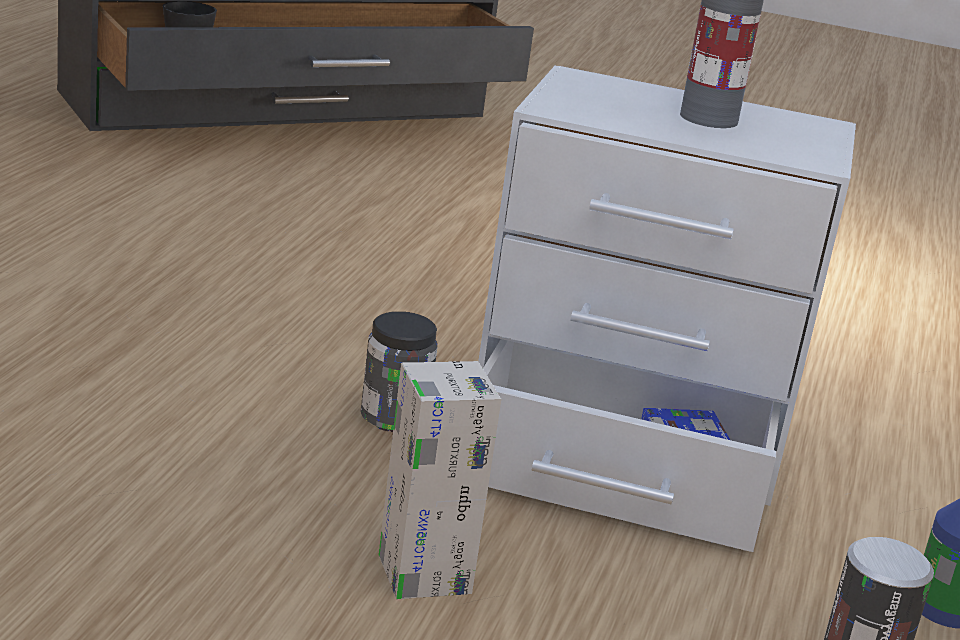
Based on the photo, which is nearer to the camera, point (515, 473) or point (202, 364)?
point (515, 473)

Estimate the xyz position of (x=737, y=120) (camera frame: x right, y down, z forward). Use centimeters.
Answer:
(26.2, -20.3, 153.8)

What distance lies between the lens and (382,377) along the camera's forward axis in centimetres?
159.0

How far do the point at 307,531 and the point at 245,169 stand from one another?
0.978 meters

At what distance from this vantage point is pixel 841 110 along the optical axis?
302.4 cm

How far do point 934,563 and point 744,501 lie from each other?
0.183m

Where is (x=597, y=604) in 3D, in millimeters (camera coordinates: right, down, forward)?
(107, 259, 1381)

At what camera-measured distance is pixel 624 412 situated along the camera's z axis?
5.509ft

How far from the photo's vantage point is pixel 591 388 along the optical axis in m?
1.678

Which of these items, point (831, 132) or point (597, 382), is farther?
point (597, 382)

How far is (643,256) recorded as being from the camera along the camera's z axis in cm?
149.8

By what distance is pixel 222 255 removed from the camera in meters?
1.985

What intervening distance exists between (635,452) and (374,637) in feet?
1.083

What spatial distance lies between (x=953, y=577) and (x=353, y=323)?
0.780 meters

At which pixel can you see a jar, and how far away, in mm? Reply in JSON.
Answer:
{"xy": [386, 358], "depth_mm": 1580}

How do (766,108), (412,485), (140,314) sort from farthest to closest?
(140,314)
(766,108)
(412,485)

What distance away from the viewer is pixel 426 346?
1.585 meters

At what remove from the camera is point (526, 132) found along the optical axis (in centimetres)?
147.9
